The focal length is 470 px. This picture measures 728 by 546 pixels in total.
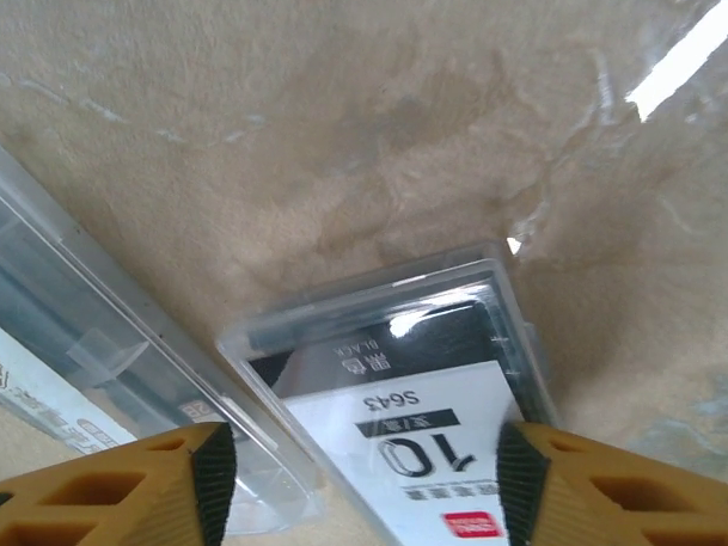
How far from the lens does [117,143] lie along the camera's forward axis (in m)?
0.079

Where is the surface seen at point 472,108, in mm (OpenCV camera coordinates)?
(15, -23, 65)

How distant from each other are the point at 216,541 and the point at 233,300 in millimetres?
45

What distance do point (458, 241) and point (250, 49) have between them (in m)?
0.043

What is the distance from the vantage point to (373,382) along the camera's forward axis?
9.0cm

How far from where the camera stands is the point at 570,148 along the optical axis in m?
0.066

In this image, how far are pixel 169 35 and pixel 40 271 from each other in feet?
0.196

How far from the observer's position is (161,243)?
9.1 cm

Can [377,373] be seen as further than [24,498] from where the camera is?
Yes

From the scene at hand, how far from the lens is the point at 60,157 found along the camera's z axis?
0.272ft

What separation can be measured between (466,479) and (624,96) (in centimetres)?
8.4

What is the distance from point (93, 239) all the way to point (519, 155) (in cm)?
8.2

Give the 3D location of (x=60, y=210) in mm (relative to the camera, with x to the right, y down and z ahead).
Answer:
(-58, -12, 90)

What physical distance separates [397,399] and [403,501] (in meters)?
0.041

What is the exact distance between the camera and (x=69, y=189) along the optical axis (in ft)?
0.284

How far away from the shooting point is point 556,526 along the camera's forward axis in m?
0.068

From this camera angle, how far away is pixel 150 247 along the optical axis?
9.2cm

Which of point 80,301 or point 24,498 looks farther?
point 80,301

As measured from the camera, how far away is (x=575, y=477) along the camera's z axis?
0.068 metres

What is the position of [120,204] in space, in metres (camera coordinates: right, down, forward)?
(-0.045, -0.013, 0.087)

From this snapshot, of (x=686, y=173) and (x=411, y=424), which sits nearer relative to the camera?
(x=686, y=173)
